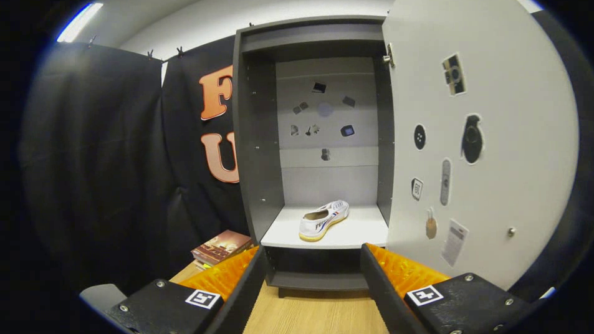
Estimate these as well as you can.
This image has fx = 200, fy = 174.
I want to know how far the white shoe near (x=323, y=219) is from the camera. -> 0.515 m
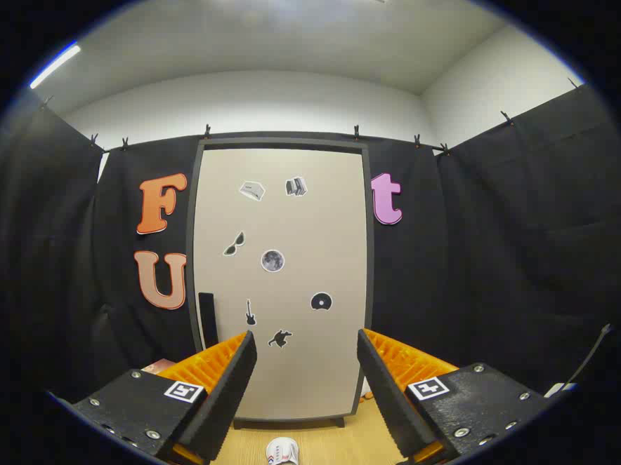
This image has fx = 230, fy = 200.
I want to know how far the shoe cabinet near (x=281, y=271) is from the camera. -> 0.429 m
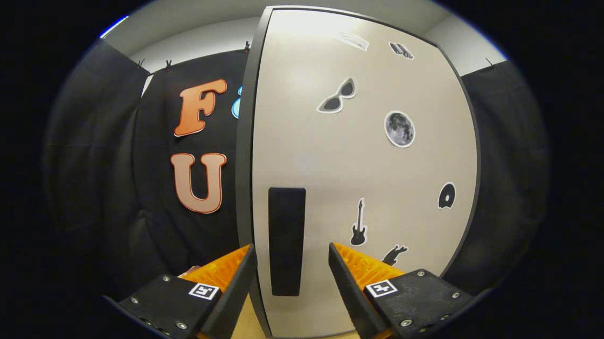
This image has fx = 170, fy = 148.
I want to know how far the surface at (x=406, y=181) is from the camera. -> 0.174 m
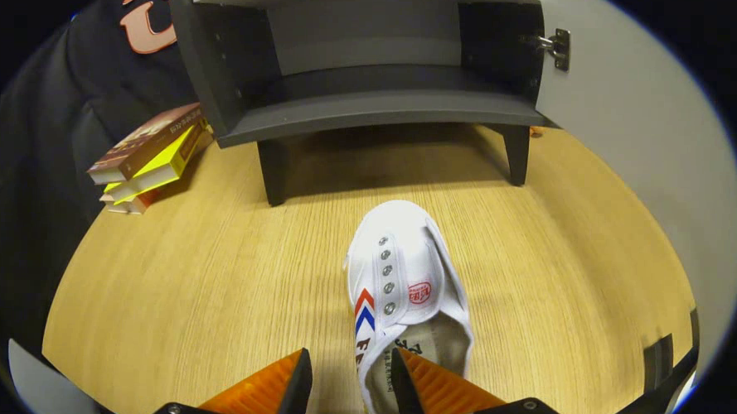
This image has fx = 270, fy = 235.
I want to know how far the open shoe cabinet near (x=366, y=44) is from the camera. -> 0.442 m
